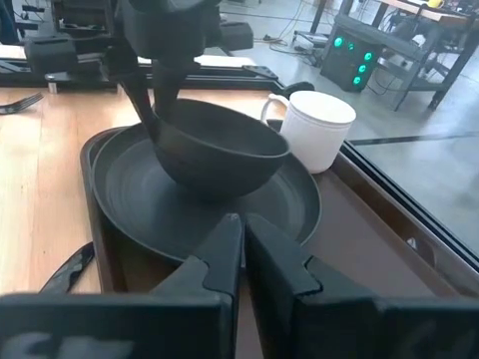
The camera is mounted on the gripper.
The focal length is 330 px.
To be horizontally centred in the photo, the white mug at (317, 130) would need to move left.
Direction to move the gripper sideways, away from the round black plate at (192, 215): right.
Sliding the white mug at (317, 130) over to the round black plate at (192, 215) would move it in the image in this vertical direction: down.
